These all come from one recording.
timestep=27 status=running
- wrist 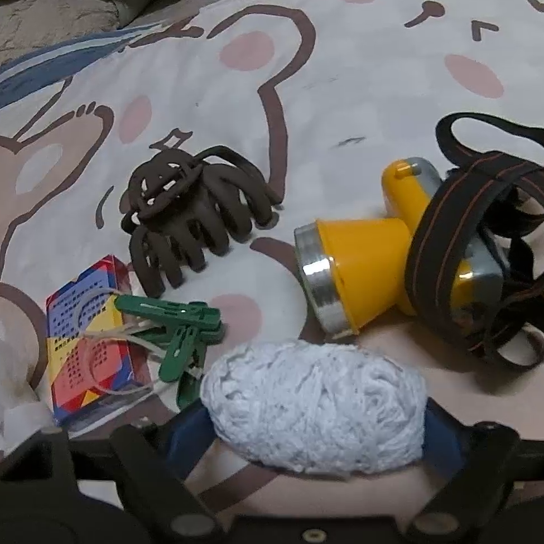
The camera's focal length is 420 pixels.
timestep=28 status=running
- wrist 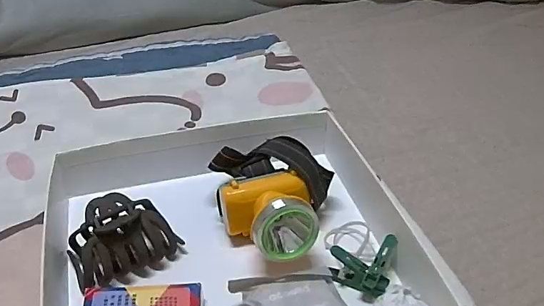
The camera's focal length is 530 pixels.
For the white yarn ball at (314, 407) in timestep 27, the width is 3.9 cm.
